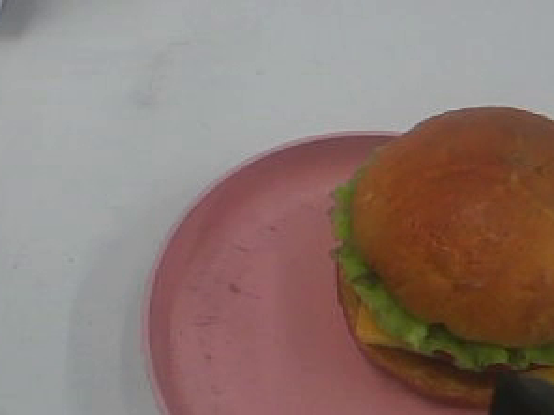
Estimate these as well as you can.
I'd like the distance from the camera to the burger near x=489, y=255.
32.9 centimetres
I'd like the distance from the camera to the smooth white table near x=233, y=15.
54.7 centimetres
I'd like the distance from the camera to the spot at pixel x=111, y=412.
37.9 centimetres
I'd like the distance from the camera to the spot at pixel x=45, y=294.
41.3 centimetres
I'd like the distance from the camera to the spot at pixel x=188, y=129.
48.4 centimetres
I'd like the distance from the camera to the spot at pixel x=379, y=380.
39.1 centimetres
